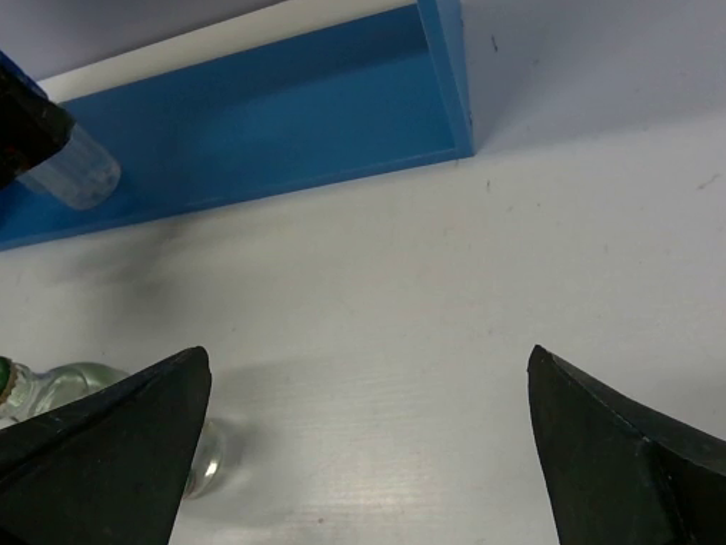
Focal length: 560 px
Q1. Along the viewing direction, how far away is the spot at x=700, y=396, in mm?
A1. 305 millimeters

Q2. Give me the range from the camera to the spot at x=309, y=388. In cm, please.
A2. 39.2 centimeters

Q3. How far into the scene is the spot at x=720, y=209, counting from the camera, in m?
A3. 0.354 meters

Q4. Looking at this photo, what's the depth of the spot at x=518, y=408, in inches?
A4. 13.3 inches

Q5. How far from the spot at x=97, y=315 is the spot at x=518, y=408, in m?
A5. 0.366 meters

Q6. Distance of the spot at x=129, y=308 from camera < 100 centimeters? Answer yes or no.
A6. Yes

